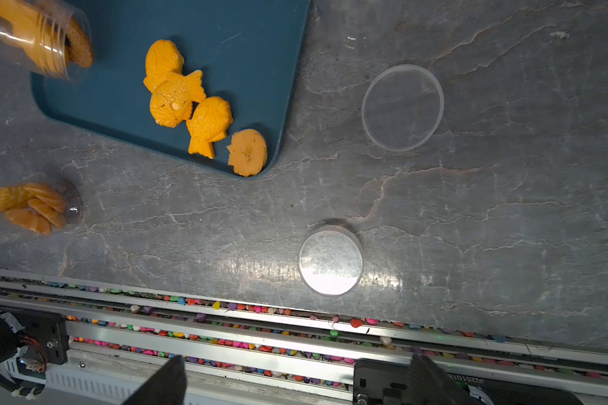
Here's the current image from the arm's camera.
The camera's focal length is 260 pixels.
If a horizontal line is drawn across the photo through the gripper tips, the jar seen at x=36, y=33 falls above it.
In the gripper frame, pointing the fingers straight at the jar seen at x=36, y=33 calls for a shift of 236 mm left and 128 mm up.
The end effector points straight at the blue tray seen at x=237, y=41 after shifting 60 mm left and 124 mm up.
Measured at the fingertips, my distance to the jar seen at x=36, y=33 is 343 mm.
